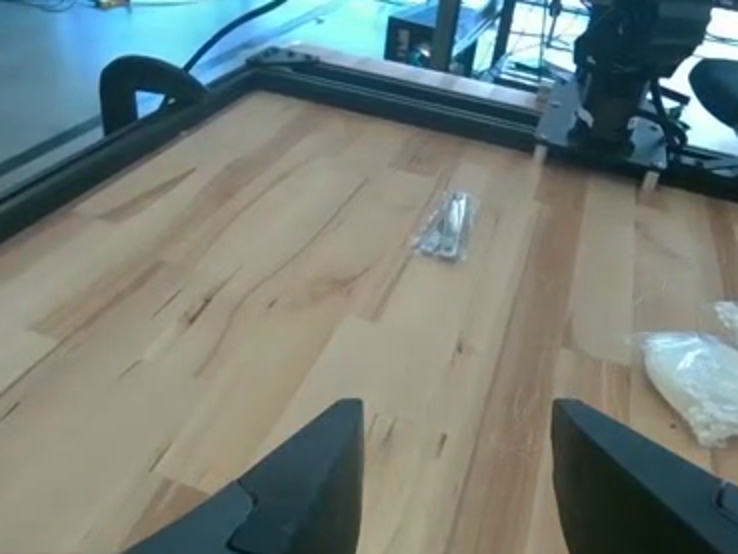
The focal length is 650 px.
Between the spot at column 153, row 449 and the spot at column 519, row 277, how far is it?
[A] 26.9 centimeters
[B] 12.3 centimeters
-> A
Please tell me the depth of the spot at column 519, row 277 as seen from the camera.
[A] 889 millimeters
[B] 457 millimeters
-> B
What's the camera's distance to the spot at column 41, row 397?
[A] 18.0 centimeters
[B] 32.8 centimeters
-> B
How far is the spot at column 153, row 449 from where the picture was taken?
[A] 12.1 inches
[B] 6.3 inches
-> A
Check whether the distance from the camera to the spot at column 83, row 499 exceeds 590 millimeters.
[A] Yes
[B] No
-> B
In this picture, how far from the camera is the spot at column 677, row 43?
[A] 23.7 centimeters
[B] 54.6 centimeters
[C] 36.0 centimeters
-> B
